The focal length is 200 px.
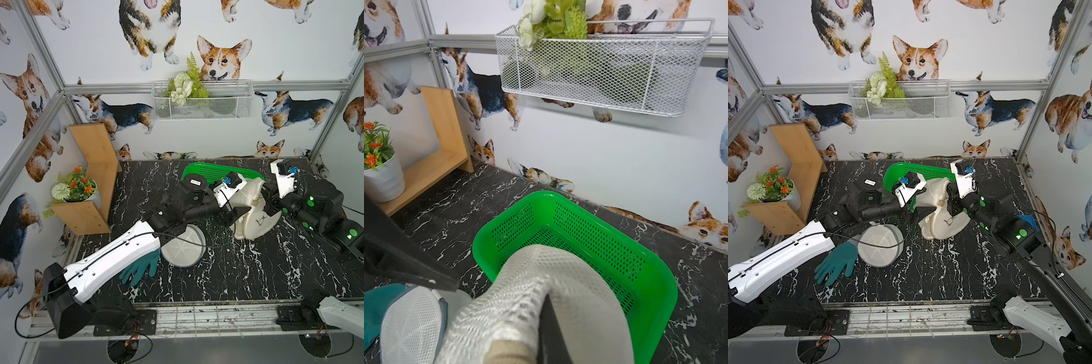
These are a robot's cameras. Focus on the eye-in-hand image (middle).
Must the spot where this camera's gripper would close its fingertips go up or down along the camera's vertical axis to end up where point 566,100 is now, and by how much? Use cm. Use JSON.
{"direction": "up", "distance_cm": 21.3}

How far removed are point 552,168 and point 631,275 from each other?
15.66 inches

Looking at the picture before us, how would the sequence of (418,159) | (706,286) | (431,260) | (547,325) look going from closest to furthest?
(547,325) → (431,260) → (706,286) → (418,159)

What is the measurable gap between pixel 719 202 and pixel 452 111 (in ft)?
2.646

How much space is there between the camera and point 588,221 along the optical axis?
507mm

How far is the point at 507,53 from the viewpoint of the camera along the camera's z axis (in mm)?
449

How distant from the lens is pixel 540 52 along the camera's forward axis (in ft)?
1.334

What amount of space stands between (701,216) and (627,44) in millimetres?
465

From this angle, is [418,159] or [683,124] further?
[418,159]

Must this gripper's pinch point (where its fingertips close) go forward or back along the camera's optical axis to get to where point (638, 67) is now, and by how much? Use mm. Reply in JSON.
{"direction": "forward", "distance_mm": 260}

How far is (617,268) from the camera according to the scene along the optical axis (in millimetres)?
483

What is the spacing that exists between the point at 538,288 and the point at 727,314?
558mm

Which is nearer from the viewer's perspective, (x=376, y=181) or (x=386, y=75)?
(x=376, y=181)

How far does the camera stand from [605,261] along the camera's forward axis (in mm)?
504

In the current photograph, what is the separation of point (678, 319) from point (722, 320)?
0.281 feet

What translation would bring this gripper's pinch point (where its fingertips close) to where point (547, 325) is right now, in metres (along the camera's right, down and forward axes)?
(0.005, -0.006, -0.025)

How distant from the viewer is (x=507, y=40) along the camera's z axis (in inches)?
17.04

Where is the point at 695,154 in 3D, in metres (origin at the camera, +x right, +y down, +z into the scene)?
(0.349, -0.058, 0.500)

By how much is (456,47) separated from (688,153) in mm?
748

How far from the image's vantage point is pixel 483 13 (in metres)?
0.562

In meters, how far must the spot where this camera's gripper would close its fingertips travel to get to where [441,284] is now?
0.076

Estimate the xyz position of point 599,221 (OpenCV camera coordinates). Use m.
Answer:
(0.126, 0.088, 0.494)

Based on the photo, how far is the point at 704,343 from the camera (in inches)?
15.67

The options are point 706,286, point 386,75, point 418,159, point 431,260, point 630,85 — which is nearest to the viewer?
point 431,260

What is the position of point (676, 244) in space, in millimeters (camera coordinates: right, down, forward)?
(347, 157, 565)

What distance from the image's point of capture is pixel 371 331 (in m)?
0.387

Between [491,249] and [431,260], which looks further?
[491,249]
